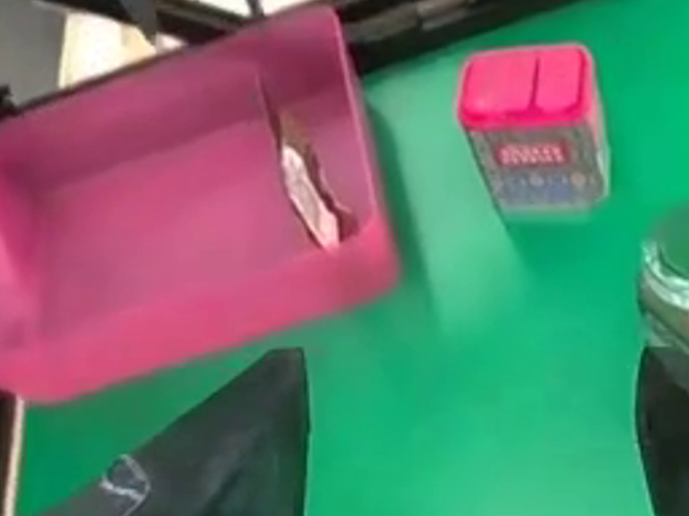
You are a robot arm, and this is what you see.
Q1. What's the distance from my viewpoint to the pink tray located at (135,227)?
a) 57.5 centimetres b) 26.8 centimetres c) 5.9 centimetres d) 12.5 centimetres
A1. a) 57.5 centimetres

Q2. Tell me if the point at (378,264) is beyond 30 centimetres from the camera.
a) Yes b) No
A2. a) Yes

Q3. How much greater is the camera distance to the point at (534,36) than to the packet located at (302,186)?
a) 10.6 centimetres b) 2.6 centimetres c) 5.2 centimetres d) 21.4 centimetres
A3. a) 10.6 centimetres

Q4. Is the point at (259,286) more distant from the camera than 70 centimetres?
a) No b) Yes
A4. a) No

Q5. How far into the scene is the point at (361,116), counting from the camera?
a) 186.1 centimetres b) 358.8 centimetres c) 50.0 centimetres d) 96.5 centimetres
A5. c) 50.0 centimetres

